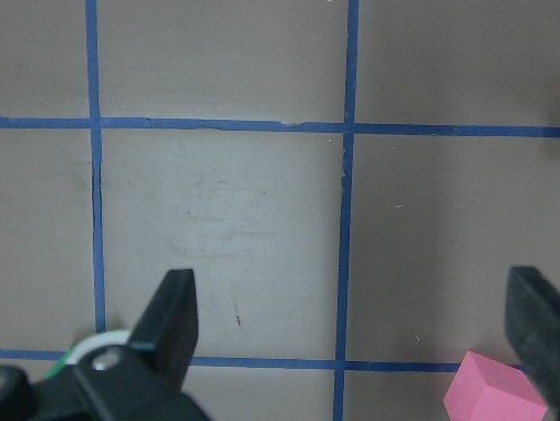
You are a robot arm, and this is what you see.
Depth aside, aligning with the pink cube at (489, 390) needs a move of 0.136 m right and 0.223 m down.
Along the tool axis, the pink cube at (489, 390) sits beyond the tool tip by 0.251 m.
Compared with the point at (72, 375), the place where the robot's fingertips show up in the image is higher.
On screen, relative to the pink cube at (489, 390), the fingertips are higher.
